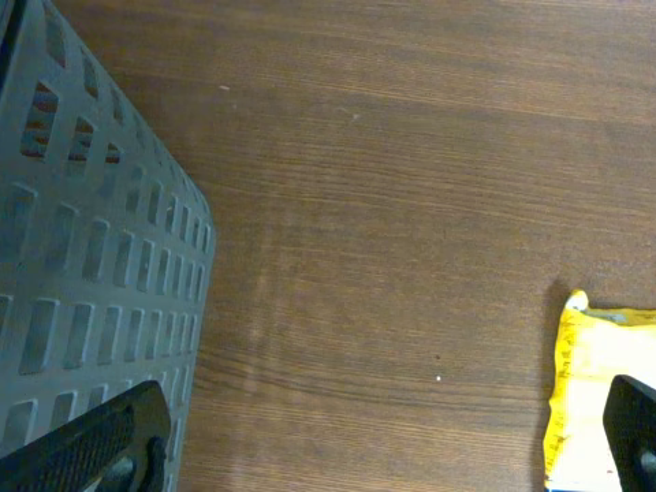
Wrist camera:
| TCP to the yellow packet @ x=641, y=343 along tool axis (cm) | 20.5 |
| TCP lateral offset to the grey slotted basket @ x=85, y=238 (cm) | 13.1 to the left |
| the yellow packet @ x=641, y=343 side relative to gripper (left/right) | right |
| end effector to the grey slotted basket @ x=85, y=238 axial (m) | 0.101 |
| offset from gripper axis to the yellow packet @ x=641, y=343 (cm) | 19.7 to the right, then 14.7 down |
